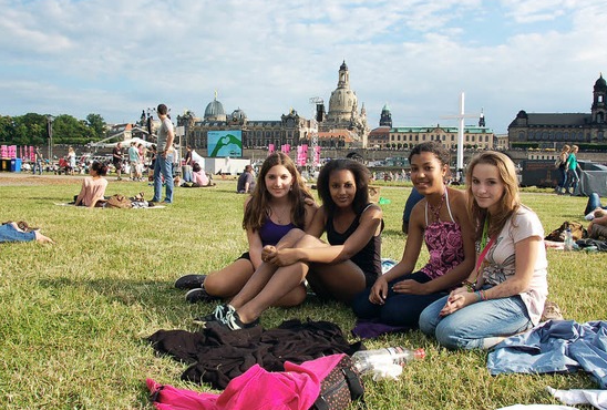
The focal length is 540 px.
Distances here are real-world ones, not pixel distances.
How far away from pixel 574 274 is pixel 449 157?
2.08 meters

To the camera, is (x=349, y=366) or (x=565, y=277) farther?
(x=565, y=277)

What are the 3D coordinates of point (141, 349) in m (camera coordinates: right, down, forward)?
(-0.80, 0.72, 2.71)

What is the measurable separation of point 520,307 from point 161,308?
2159 mm

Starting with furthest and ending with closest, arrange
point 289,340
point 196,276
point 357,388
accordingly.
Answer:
point 196,276 > point 289,340 > point 357,388

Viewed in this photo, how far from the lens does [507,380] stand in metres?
2.44

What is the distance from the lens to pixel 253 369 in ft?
6.96

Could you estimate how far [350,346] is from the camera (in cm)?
275

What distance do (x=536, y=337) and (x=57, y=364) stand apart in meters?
2.39

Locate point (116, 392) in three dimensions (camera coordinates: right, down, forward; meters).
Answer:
(-0.75, 0.76, 2.21)

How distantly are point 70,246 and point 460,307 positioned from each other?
4018mm

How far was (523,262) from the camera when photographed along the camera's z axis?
293cm

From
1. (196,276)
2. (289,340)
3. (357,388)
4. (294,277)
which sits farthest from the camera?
(196,276)

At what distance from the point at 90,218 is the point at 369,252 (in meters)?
5.20

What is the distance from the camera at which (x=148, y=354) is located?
2.65 meters

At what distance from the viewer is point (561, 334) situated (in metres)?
2.85

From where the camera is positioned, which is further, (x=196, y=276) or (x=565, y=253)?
(x=565, y=253)

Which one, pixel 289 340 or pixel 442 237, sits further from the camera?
pixel 442 237

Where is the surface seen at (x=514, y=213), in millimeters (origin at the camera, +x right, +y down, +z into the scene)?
(1181, 46, 3001)

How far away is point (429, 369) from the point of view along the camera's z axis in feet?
8.39

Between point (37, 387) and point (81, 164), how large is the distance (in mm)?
41212

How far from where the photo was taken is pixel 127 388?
2.27 metres

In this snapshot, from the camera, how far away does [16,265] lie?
4.40m
